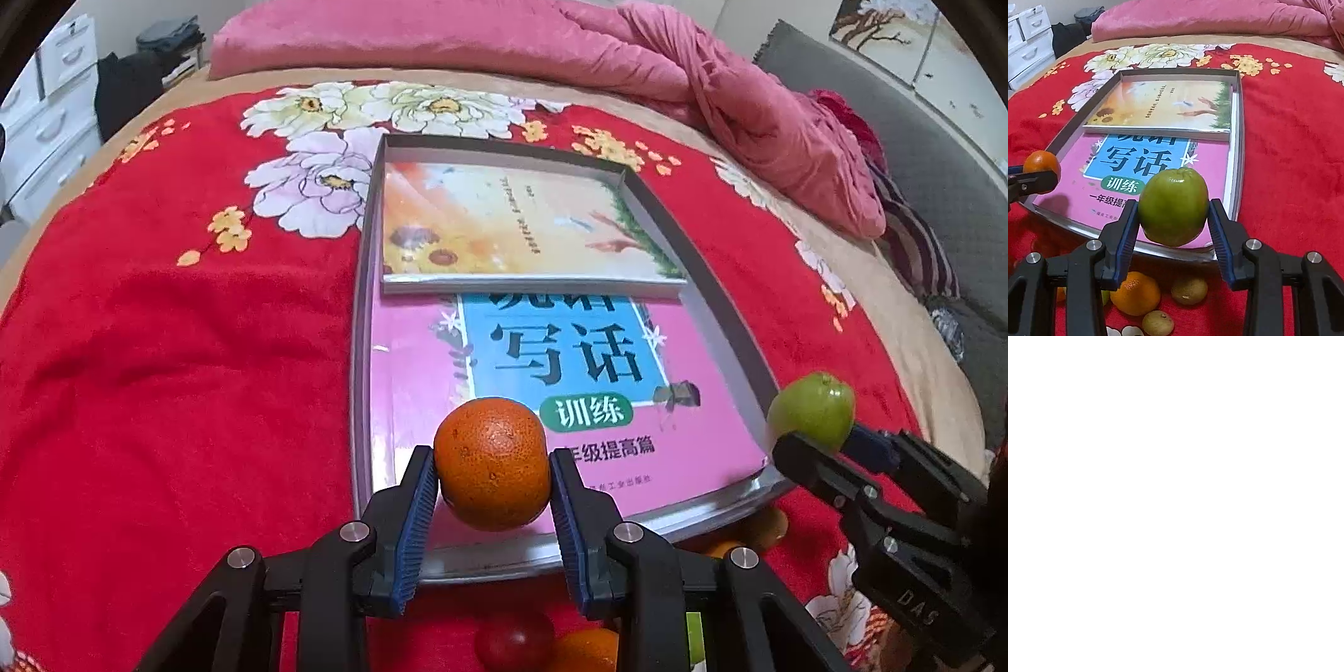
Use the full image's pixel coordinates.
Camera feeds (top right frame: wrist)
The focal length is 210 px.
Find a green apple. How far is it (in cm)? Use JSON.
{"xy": [1173, 207], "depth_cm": 9.7}
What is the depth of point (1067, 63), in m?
0.535
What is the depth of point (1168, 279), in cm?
14.5
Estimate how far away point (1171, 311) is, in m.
0.125
